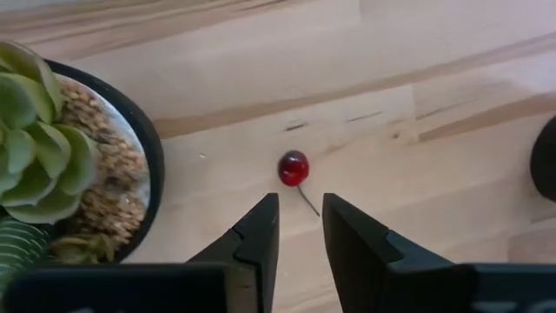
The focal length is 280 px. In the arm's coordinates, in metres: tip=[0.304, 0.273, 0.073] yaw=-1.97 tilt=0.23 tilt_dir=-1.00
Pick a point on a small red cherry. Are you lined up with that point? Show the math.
Small red cherry: at (292, 168)
Where the gripper would land: (280, 170)
Gap right in the image: about 0.008 m
Gap up in the image: about 0.002 m
Image right, in the arm's axes = (cos(yaw), sin(yaw)) = (cos(-1.97), sin(-1.97)) = (-0.389, -0.921)
Image up, in the arm's axes = (-sin(yaw), cos(yaw)) = (0.921, -0.389)
Move = gap right * image right + gap up * image up = 0.008 * (-0.389, -0.921) + 0.002 * (0.921, -0.389) = (-0.001, -0.008) m
Target = tip + move = (0.304, 0.273) + (-0.001, -0.008) = (0.303, 0.265) m
Distance to move = sqrt((-0.001)^2 + (-0.008)^2) = 0.008 m
Lined up (within 0.02 m)? 0.008 < 0.02, so yes
